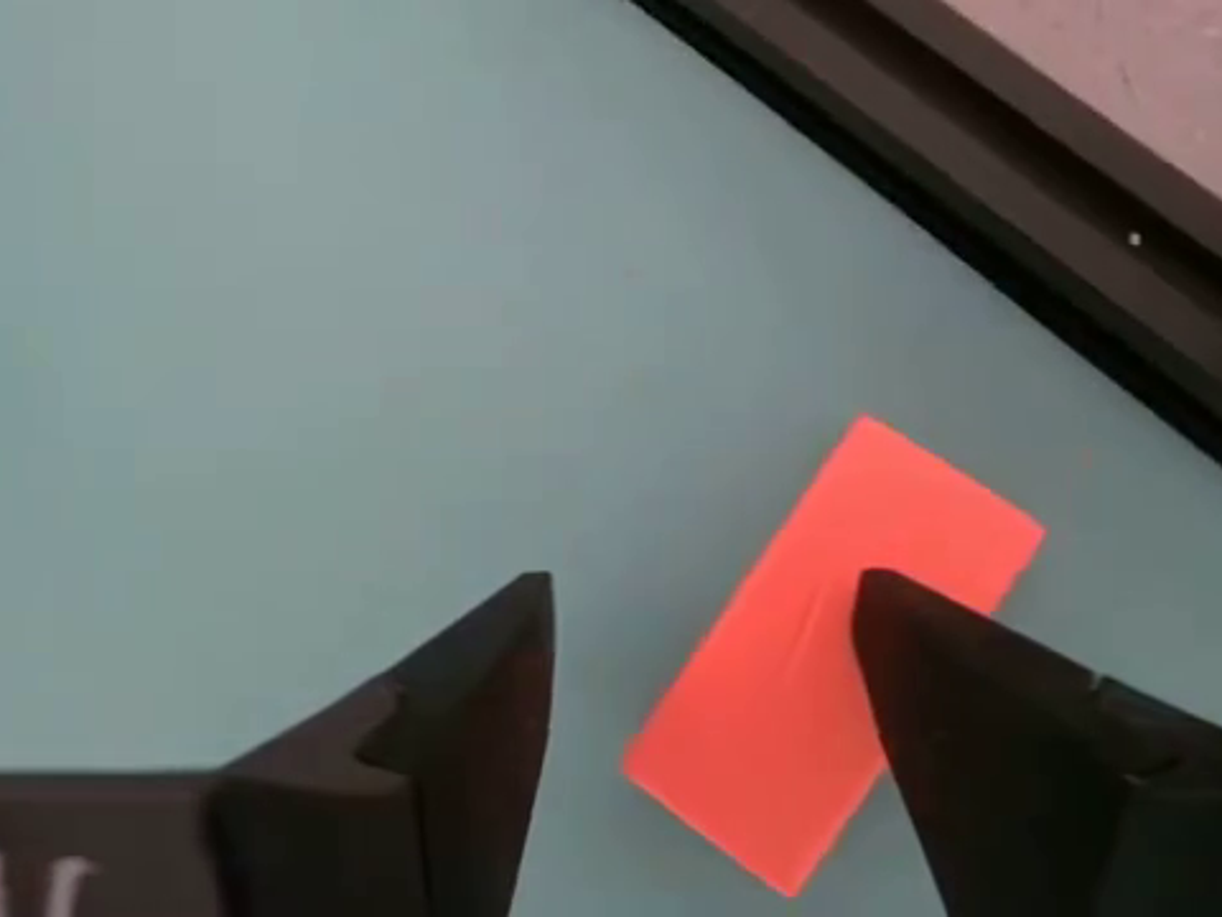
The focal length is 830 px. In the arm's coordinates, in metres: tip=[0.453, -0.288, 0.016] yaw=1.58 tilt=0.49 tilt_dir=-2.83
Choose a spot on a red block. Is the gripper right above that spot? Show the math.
Red block: pixel (838, 653)
Going straight down, the gripper lands at: (713, 597)
Gap right in the picture ≈ 0.016 m
Gap up in the picture ≈ -0.006 m
Picture right, in the arm's axes = (cos(yaw), sin(yaw)) = (cos(1.58), sin(1.58)) = (-0.009, 1.000)
Picture up, in the arm's axes = (-sin(yaw), cos(yaw)) = (-1.000, -0.009)
Move = gap right × picture right + gap up × picture up = 0.016 × (-0.009, 1.000) + (-0.006) × (-1.000, -0.009) = (0.006, 0.016) m
New position = tip + move = (0.453, -0.288) + (0.006, 0.016) = (0.459, -0.272) m
Length of the move = √(0.006² + 0.016²) = 0.017 m
Lined up (within 0.02 m)? 0.017 < 0.02, so yes
